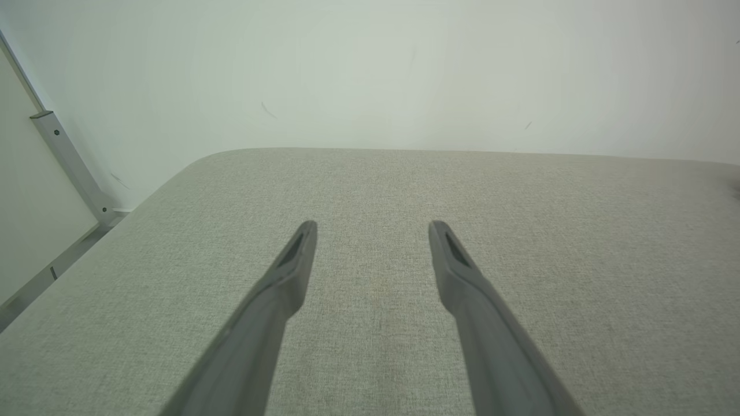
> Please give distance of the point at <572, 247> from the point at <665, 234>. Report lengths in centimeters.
11.3 centimeters
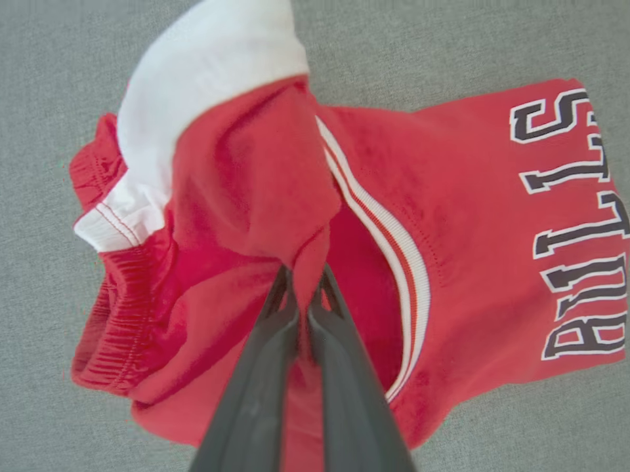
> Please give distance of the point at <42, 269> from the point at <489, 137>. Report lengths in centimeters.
26.0 centimeters
